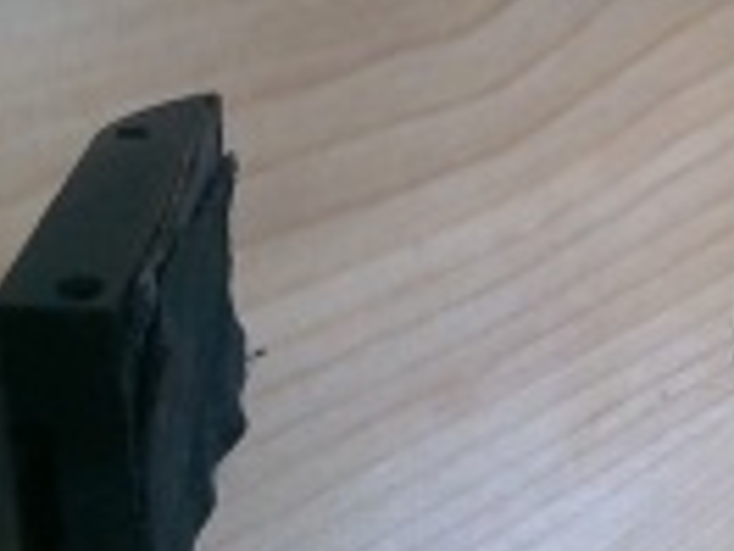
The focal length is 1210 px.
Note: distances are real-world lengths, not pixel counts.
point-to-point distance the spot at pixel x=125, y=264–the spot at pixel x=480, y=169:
10.7 centimetres.
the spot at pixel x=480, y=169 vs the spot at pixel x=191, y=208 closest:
The spot at pixel x=191, y=208.
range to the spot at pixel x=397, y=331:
17.6 centimetres.
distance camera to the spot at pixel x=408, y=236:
17.6 centimetres.
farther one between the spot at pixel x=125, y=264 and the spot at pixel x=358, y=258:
The spot at pixel x=358, y=258.
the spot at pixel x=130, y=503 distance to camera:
7.9 centimetres.
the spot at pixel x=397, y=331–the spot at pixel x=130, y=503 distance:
9.9 centimetres.
